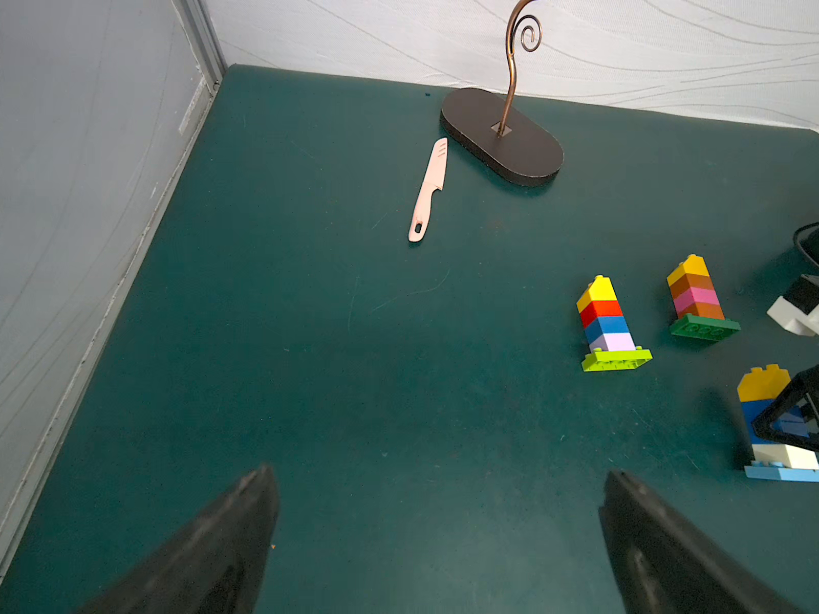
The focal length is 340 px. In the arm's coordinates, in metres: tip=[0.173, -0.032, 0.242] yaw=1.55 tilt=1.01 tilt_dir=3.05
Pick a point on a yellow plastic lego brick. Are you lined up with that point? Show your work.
Yellow plastic lego brick: pixel (761, 385)
Where the gripper would land, going straight down: (407, 509)
Gap right in the image ≈ 0.341 m
Gap up in the image ≈ 0.099 m
Image right, in the arm's axes = (cos(yaw), sin(yaw)) = (cos(1.55), sin(1.55)) = (0.021, 1.000)
Image up, in the arm's axes = (-sin(yaw), cos(yaw)) = (-1.000, 0.021)
Move = gap right × image right + gap up × image up = 0.341 × (0.021, 1.000) + 0.099 × (-1.000, 0.021) = (-0.092, 0.343) m
Goal = tip + move = (0.173, -0.032) + (-0.092, 0.343) = (0.081, 0.311) m
Distance to move = √((-0.092)² + 0.343²) = 0.355 m
Lined up (within 0.02 m)? 0.355 ≥ 0.02, so no
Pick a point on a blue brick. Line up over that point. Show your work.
Blue brick: pixel (607, 325)
Where the gripper would land, going straight down: (407, 509)
Gap right in the image ≈ 0.207 m
Gap up in the image ≈ 0.161 m
Image right, in the arm's axes = (cos(yaw), sin(yaw)) = (cos(1.55), sin(1.55)) = (0.021, 1.000)
Image up, in the arm's axes = (-sin(yaw), cos(yaw)) = (-1.000, 0.021)
Move = gap right × image right + gap up × image up = 0.207 × (0.021, 1.000) + 0.161 × (-1.000, 0.021) = (-0.157, 0.210) m
Goal = tip + move = (0.173, -0.032) + (-0.157, 0.210) = (0.016, 0.178) m
Distance to move = √((-0.157)² + 0.210²) = 0.262 m
Lined up already (within 0.02 m)? 0.262 ≥ 0.02, so no
